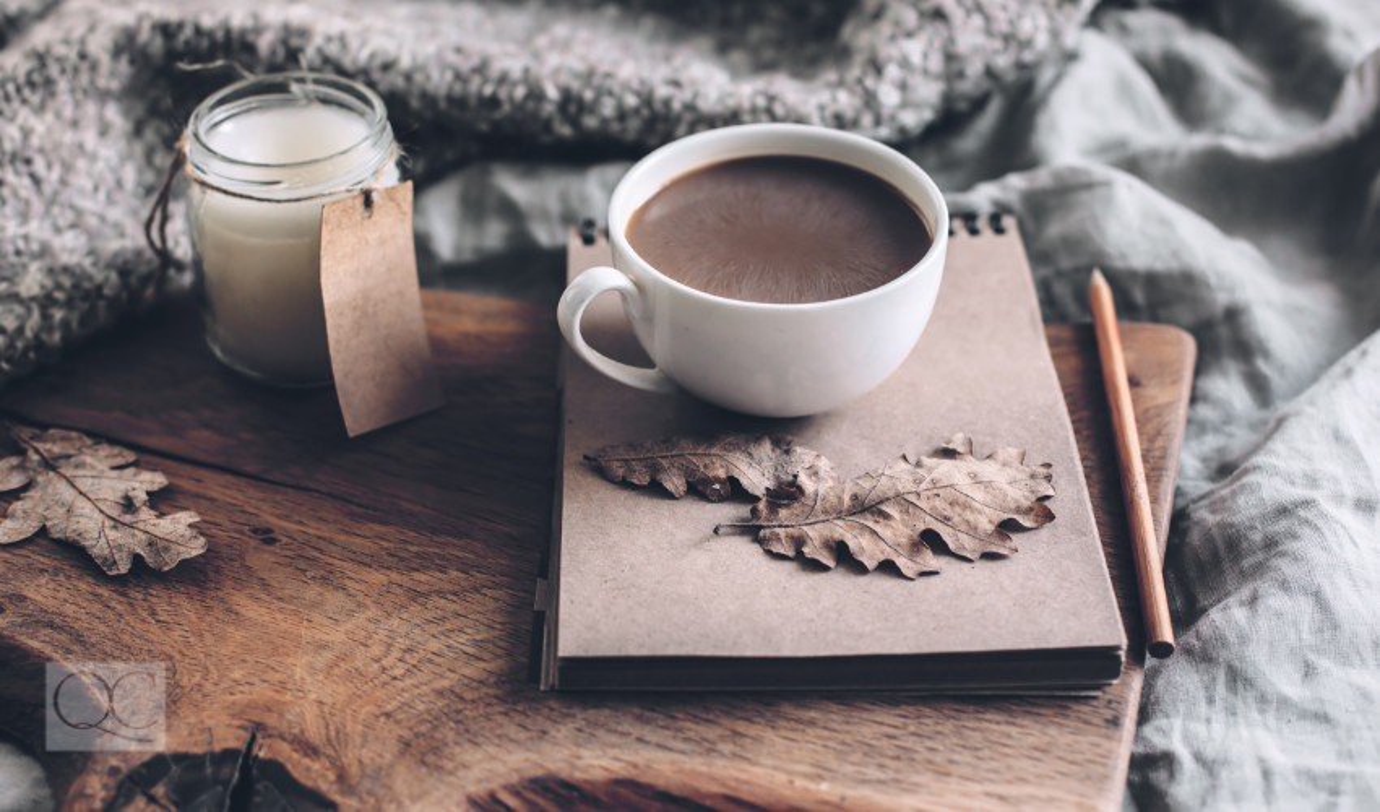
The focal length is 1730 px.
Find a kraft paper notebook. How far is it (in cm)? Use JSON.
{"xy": [845, 613], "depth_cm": 45.8}
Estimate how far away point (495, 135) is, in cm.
62.4
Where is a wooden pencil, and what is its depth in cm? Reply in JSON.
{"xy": [1130, 471], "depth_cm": 50.9}
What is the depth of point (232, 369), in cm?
55.5
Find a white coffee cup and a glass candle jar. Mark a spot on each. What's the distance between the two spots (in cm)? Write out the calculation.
White coffee cup: at (762, 332), depth ≈ 47.3 cm
Glass candle jar: at (276, 211), depth ≈ 50.9 cm
Difference in the image plane ≈ 14.6 cm
Depth difference = 50.9 - 47.3 = 3.6 cm
Total distance = √(difference in the image plane² + depth difference²) = √(14.6² + 3.6²) = 15.0 cm
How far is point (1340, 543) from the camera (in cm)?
49.5
